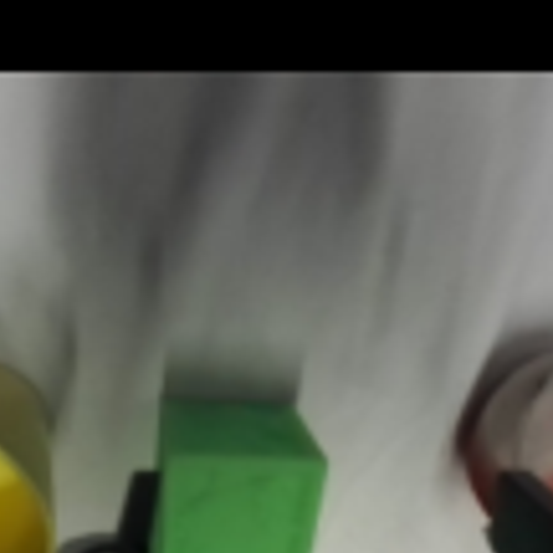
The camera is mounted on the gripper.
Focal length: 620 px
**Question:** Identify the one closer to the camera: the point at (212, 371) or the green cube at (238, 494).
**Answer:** the green cube at (238, 494)

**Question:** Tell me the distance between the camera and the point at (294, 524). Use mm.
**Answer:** approx. 209mm

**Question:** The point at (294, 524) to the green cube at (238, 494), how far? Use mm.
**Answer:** approx. 24mm

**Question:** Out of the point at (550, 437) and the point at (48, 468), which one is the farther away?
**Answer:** the point at (550, 437)

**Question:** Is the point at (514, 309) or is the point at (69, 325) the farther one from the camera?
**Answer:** the point at (514, 309)

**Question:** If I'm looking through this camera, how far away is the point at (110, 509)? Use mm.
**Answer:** approx. 246mm

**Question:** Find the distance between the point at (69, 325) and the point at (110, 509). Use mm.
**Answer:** approx. 82mm

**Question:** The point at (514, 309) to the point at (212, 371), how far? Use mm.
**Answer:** approx. 126mm

